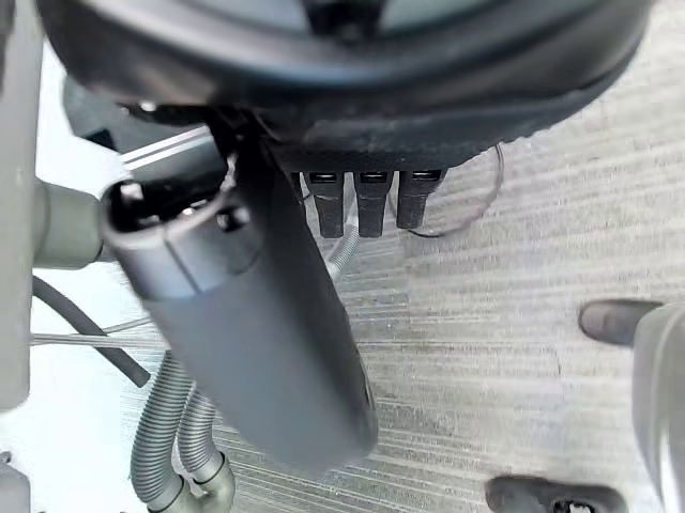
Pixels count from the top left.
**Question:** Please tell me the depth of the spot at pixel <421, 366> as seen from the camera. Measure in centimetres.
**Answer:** Looks like 63.2 centimetres.

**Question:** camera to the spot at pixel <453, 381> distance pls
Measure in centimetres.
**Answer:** The spot at pixel <453, 381> sits about 60.3 centimetres away.

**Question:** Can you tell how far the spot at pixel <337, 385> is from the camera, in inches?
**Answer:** Looks like 2.9 inches.

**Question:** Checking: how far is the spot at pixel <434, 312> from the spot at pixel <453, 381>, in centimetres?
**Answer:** Close to 12.9 centimetres.

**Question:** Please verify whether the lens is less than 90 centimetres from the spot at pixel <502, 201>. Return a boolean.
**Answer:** true

